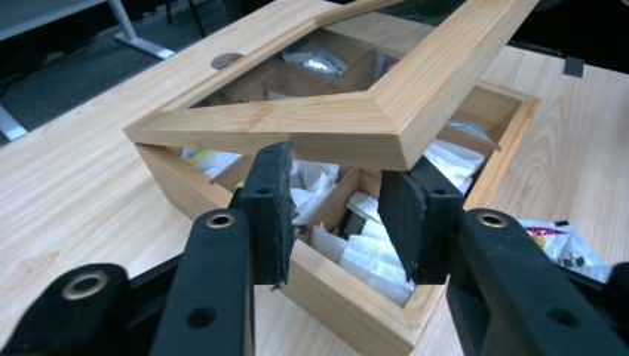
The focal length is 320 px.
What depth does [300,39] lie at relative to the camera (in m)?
0.34

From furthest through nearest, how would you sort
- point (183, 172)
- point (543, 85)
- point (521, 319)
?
point (543, 85)
point (183, 172)
point (521, 319)

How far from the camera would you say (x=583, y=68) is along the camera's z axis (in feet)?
1.37

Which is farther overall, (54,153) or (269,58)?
(54,153)

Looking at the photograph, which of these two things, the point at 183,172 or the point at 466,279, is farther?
the point at 183,172

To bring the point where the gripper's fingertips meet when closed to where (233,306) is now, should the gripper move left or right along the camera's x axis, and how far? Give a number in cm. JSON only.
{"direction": "left", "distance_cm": 2.3}

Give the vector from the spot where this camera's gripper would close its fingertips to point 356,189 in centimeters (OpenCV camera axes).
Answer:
(2.0, 0.6, 11.2)

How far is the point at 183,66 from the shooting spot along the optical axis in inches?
17.87

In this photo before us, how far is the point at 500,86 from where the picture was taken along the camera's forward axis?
0.891 feet

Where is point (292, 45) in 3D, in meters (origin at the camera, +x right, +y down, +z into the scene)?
(-0.022, -0.136, 0.327)

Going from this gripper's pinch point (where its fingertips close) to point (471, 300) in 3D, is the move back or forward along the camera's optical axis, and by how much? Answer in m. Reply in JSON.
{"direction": "back", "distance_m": 0.040}

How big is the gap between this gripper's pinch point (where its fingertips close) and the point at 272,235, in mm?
39

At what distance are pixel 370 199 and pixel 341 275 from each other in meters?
0.07

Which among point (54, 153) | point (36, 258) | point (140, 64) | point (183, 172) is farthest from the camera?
point (140, 64)

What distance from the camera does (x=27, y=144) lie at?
0.35 metres

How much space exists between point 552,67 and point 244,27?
45.5cm

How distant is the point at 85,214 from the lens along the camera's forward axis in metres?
0.29

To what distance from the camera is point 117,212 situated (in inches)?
11.41

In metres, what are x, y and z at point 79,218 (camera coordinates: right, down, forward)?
(-0.211, 0.036, 0.286)

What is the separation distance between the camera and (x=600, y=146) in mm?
326

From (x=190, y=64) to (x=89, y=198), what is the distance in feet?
0.79

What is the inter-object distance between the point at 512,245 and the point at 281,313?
0.19 m

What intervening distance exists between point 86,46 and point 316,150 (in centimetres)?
237.0

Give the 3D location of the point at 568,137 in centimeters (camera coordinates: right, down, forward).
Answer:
(26.7, -4.3, 33.5)

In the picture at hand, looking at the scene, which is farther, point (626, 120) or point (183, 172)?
point (626, 120)

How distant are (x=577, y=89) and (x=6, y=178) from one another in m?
0.64

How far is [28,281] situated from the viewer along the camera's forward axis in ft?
0.82
